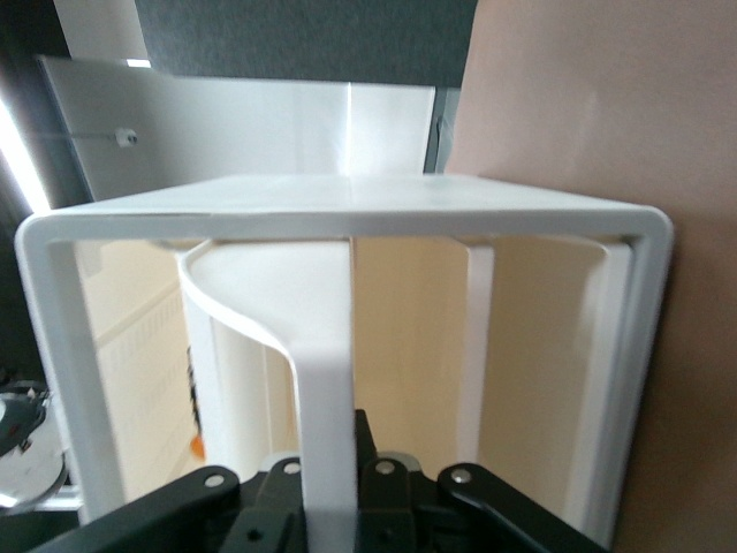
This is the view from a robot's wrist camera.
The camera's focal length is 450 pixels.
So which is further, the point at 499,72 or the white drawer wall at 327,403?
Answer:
point at 499,72
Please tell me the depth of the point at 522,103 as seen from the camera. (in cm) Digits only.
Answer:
39.7
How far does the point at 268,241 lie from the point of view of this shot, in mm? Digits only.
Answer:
197
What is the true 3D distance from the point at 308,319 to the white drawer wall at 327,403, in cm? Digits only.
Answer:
2.3
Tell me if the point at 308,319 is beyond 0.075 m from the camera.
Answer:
Yes.
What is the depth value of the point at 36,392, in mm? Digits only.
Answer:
665
